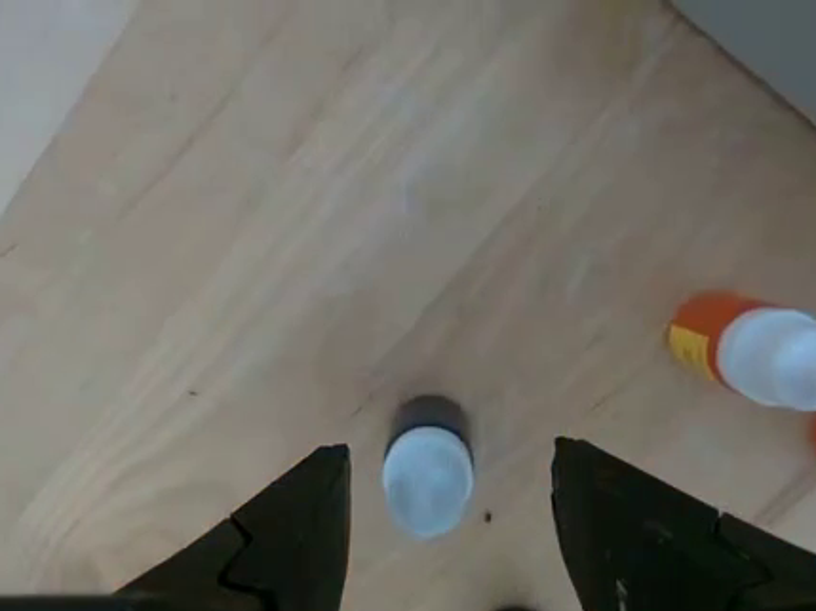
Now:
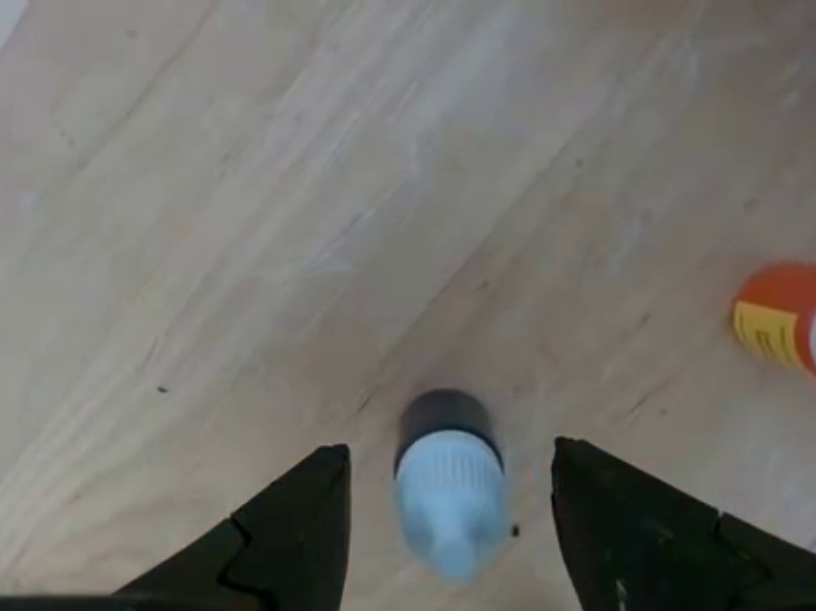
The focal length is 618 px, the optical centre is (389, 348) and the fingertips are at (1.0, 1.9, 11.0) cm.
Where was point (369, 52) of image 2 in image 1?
[367, 119]
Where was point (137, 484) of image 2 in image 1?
[170, 471]
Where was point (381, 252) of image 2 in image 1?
[376, 279]
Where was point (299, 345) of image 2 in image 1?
[307, 356]
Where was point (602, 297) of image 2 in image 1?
[560, 318]
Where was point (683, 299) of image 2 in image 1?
[629, 321]
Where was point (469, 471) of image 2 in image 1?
[439, 458]
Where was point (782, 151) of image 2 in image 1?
[706, 200]
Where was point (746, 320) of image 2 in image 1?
[676, 340]
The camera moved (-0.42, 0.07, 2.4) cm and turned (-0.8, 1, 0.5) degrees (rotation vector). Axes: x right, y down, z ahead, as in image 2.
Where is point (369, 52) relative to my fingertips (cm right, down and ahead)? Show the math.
Same point in image 1: (367, 119)
Lens distortion: small
Without the rotation = (367, 119) rotated by (0.8, -1, -0.5) degrees = (354, 109)
Shift in y = 109 − 52 = 57 px
Pixels from centre = 109 − 348 = -239 px
Depth = (focal length × move down − pixels from centre × move ahead) / shift = (618 × 0.07 − (-239) × 2.4) / 57 = (43.26 − (-573.6)) / 57 = 616.86 / 57 = 10.8 cm
Right of the camera = (x − centre x) × depth / focal length = (369 − 389) × 10.8 / 618 = -0.3 cm
Down from the camera = (y − centre y) × depth / focal length = (52 − 348) × 10.8 / 618 = -5.2 cm
Offset = (right, down, depth) − fingertips = (-0.3, -5.2, 10.8) − (1.0, 1.9, 11.0) = (-1.3, -7.1, -0.2) cm
Between the fingers? no
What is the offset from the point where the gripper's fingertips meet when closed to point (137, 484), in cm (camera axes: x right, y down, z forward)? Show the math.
Same point in image 1: (170, 471)
Lens distortion: small
Without the rotation = (170, 471) rotated by (0.8, -1, -0.5) degrees = (159, 465)
Shift in x = 159 − 137 = 22 px
Pixels from centre = 159 − 389 = -230 px
Depth = (focal length × move right − pixels from centre × move ahead) / shift = (618 × (-0.42) − (-230) × 2.4) / 22 = (-259.56 − (-552)) / 22 = 292.44 / 22 = 13.3 cm
Right of the camera = (x − centre x) × depth / focal length = (137 − 389) × 13.3 / 618 = -5.4 cm
Down from the camera = (y − centre y) × depth / focal length = (484 − 348) × 13.3 / 618 = 2.9 cm
Offset = (right, down, depth) − fingertips = (-5.4, 2.9, 13.3) − (1.0, 1.9, 11.0) = (-6.4, 1.0, 2.3) cm
Between the fingers? no
